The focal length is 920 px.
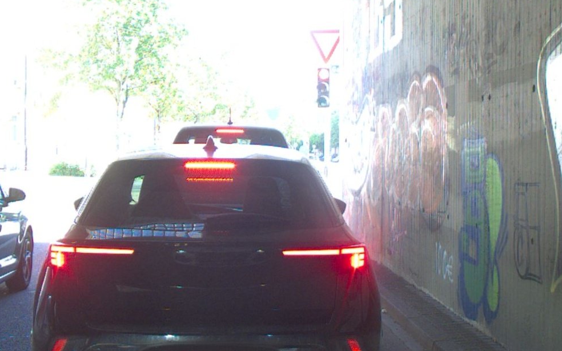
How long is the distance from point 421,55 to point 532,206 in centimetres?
371

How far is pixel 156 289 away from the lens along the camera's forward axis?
4.28m

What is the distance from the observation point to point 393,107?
1140cm

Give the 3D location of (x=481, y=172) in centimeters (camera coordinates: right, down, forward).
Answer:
(167, -2, 774)

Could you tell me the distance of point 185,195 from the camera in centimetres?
504

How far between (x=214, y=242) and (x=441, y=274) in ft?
17.2

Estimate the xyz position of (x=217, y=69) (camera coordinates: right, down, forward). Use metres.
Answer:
(-5.21, -8.38, 75.89)

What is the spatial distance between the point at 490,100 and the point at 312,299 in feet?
12.1

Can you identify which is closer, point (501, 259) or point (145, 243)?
point (145, 243)

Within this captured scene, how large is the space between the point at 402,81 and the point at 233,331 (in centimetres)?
712

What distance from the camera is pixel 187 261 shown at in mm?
4272

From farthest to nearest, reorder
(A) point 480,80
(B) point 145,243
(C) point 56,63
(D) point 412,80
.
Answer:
(C) point 56,63
(D) point 412,80
(A) point 480,80
(B) point 145,243

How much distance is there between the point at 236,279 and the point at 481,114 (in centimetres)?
398

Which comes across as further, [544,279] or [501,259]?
[501,259]

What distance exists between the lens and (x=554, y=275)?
20.1 feet

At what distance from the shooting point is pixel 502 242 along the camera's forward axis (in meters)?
7.19

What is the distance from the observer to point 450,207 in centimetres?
874

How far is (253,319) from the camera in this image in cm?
424

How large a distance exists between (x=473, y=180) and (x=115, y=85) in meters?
53.1

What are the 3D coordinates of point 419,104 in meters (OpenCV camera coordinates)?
(1.50, -0.73, 10.03)

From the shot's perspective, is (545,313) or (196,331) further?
(545,313)

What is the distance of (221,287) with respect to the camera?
4318mm

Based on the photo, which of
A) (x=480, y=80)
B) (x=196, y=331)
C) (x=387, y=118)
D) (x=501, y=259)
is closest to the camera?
(x=196, y=331)
